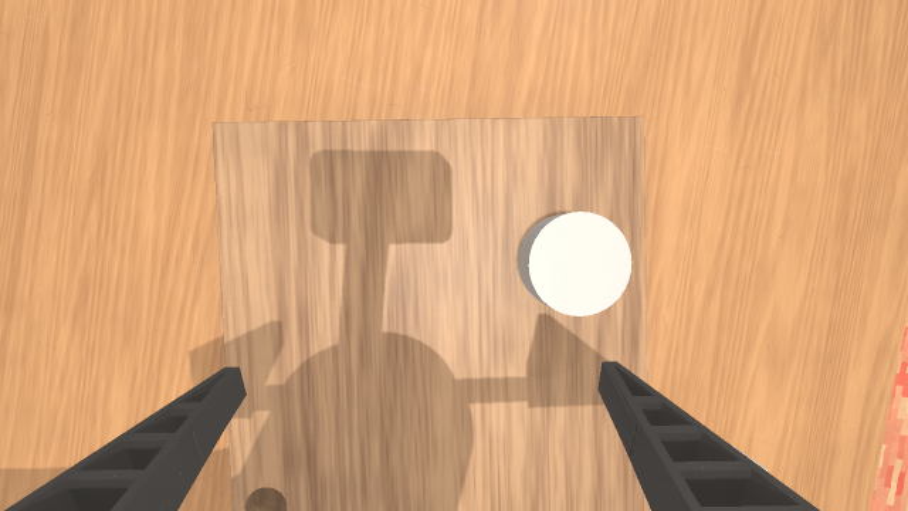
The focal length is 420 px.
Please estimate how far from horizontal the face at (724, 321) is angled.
roughly 0°
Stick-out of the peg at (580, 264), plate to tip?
roughly 20 millimetres
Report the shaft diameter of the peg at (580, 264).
roughly 42 millimetres
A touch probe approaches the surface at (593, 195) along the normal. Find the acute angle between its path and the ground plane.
roughly 90°
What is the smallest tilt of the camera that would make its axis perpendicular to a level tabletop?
roughly 4°
